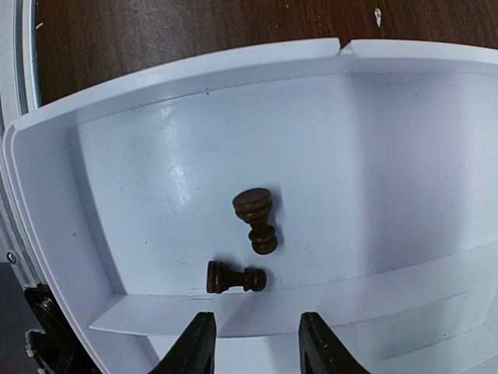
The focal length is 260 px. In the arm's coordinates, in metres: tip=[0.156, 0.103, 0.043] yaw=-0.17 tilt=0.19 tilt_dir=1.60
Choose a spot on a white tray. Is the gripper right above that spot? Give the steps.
White tray: pixel (369, 138)
Where the gripper would land: (258, 290)
Error right in the picture: about 0.048 m
Error up in the picture: about 0.069 m
Picture right, in the arm's axes = (cos(yaw), sin(yaw)) = (cos(-0.17), sin(-0.17)) = (0.986, -0.169)
Picture up, in the arm's axes = (-sin(yaw), cos(yaw)) = (0.169, 0.986)
Move = error right * picture right + error up * picture up = 0.048 * (0.986, -0.169) + 0.069 * (0.169, 0.986) = (0.059, 0.060) m
New position = tip + move = (0.156, 0.103) + (0.059, 0.060) = (0.215, 0.163) m
Distance to move = sqrt(0.059^2 + 0.060^2) = 0.084 m
Lined up (within 0.02 m)? 0.084 >= 0.02, so no
